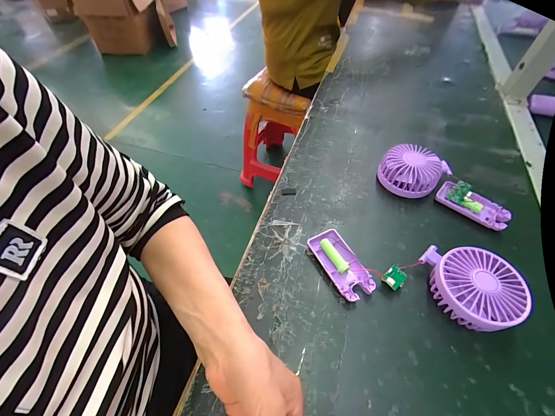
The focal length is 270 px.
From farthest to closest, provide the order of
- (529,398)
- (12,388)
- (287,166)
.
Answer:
(287,166)
(529,398)
(12,388)

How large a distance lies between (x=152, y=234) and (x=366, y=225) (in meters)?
0.28

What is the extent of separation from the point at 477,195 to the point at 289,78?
0.74m

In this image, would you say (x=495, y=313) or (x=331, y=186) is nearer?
(x=495, y=313)

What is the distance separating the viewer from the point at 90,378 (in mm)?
184

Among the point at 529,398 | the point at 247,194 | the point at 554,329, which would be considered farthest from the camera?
the point at 247,194

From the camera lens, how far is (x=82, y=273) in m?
0.19

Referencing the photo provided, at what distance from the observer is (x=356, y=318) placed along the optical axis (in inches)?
11.98

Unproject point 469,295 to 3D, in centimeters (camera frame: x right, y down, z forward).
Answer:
(20.4, 9.2, 28.2)

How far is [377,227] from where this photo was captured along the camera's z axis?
1.252 ft

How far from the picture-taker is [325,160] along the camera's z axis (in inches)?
18.47

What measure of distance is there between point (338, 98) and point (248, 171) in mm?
768

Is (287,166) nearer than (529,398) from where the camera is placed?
No

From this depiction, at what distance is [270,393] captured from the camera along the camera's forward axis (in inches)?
8.01

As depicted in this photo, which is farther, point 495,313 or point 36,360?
point 495,313

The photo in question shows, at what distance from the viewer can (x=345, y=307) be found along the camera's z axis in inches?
12.32

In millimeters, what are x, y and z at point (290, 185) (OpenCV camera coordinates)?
(22, -37, 432)

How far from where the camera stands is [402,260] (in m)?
0.36

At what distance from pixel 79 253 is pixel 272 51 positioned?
0.89 m

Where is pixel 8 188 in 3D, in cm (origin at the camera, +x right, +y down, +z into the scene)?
(-15.3, -1.1, 15.1)

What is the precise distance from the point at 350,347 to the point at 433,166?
0.29 m

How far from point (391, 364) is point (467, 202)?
0.846ft

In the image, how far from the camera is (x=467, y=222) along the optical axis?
385mm
